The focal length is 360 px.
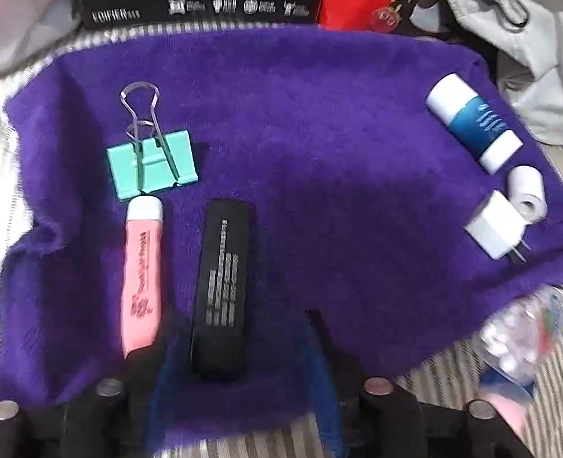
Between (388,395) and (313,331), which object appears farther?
(313,331)

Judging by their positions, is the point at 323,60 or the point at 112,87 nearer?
the point at 112,87

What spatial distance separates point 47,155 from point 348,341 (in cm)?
16.3

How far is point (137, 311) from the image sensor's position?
0.130m

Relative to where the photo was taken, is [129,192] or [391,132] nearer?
[129,192]

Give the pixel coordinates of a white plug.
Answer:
[495,228]

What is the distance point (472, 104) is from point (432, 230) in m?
0.107

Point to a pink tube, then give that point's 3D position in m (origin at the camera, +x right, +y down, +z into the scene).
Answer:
(143, 278), at (-0.057, 0.021, 0.138)

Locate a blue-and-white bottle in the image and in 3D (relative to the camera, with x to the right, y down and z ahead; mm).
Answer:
(474, 121), at (141, -76, 221)

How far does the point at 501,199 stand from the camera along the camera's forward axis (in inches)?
7.41

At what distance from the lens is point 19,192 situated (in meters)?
0.161

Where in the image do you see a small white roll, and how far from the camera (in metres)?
(526, 187), 0.204 metres

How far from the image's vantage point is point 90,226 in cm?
14.7

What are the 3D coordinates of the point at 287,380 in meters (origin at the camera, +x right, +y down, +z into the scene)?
(0.003, 0.063, 0.140)

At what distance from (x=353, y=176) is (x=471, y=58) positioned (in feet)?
0.605

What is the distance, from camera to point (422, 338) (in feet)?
0.537

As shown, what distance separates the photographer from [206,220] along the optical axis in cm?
15.9

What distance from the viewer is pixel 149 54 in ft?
0.619

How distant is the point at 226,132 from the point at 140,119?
0.053 metres

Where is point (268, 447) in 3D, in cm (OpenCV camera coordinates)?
(-0.3, 9.2, 13.0)

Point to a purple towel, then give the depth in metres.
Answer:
(307, 104), 0.227 metres

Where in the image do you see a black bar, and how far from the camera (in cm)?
[223, 289], 14.4 cm

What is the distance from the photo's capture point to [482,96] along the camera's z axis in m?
0.257
